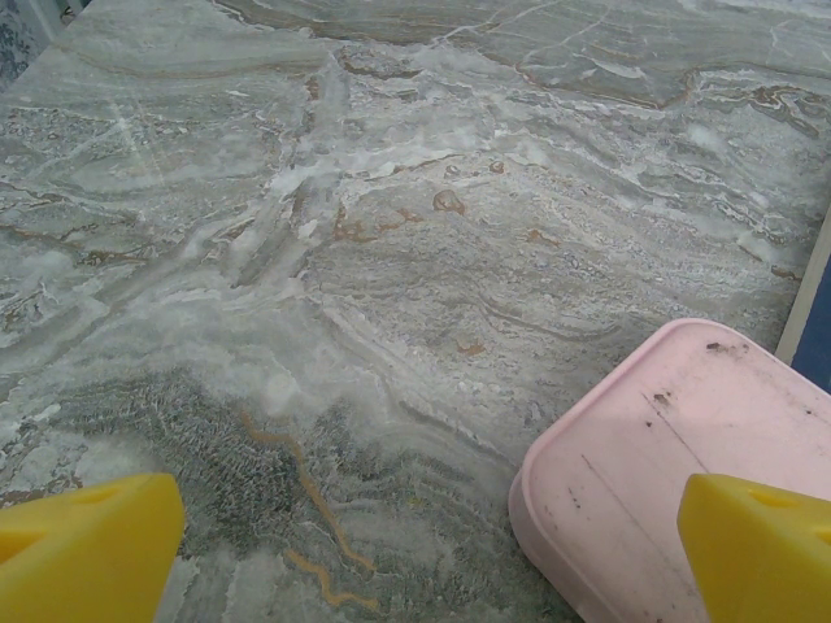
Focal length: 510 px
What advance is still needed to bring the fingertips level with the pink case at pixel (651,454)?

0.029 m more.

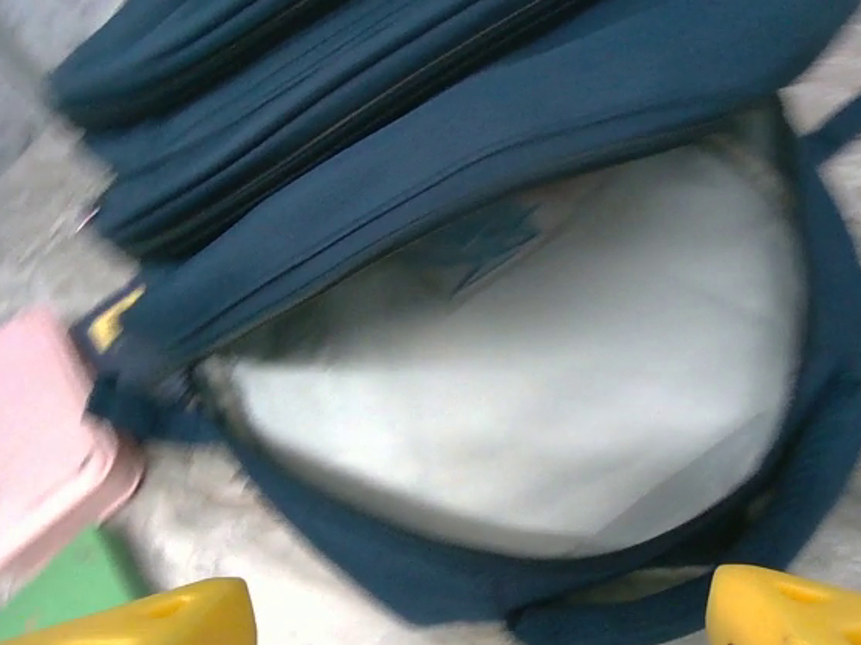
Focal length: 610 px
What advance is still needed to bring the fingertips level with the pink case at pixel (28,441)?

0.231 m more.

